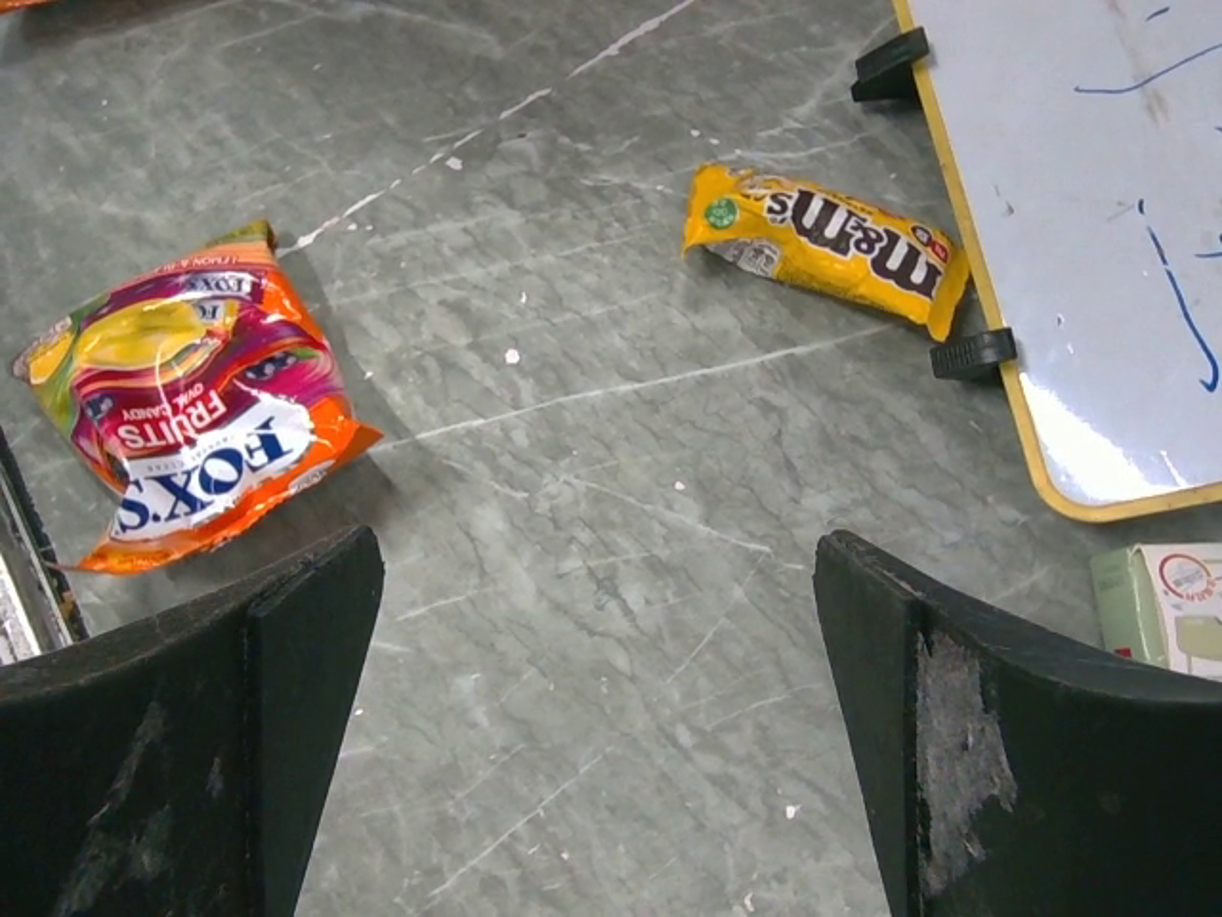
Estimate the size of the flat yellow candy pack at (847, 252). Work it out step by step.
Real size ≈ 12.7 cm
Edge pixels: (690, 195), (963, 294)
Apparent size = √((963 - 690)² + (294 - 195)²) = 290 px
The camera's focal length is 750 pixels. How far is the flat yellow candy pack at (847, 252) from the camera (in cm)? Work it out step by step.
Depth = focal length · real size / apparent size = 750 · 12.7 / 290 = 32.8 cm
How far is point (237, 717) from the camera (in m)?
0.09
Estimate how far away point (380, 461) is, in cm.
33.7
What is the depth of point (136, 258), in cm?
37.9
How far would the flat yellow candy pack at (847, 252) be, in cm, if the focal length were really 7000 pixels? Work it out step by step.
Depth = focal length · real size / apparent size = 7000 · 12.7 / 290 = 306.6 cm
